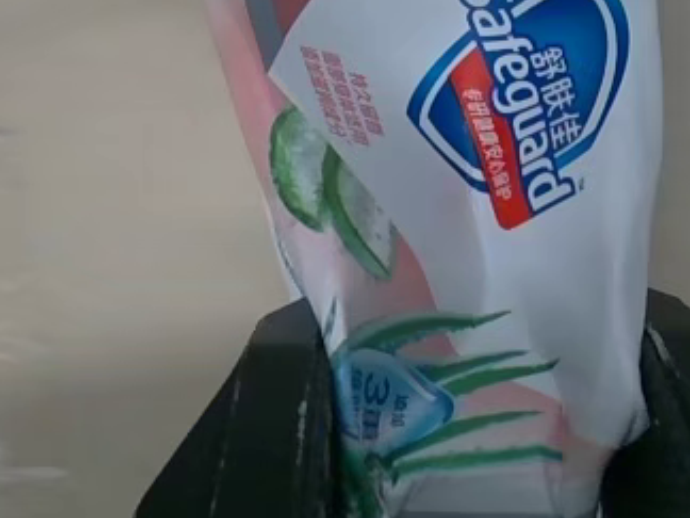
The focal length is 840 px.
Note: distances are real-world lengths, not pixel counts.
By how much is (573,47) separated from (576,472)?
3.9cm

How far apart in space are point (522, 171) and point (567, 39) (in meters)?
0.014

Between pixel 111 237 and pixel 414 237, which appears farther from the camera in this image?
pixel 111 237

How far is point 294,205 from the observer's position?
7.7cm

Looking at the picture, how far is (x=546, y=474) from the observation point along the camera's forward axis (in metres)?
0.072

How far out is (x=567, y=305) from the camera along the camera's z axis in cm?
7.2

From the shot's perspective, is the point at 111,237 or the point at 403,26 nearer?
the point at 403,26

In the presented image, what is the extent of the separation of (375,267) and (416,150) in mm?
11

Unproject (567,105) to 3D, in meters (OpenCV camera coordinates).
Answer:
(0.021, -0.014, 0.075)

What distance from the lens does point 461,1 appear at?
3.04 inches

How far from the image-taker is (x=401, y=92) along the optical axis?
75 mm

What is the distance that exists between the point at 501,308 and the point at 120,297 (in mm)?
99

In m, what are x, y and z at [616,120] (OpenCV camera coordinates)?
(0.025, -0.013, 0.075)

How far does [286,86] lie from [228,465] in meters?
0.035

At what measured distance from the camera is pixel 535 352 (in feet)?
0.234

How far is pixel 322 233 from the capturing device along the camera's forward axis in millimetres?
76

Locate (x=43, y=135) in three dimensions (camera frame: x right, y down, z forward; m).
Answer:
(-0.056, -0.023, 0.158)

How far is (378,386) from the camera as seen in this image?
73mm

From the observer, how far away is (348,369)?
0.243 feet

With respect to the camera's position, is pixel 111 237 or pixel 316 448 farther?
pixel 111 237
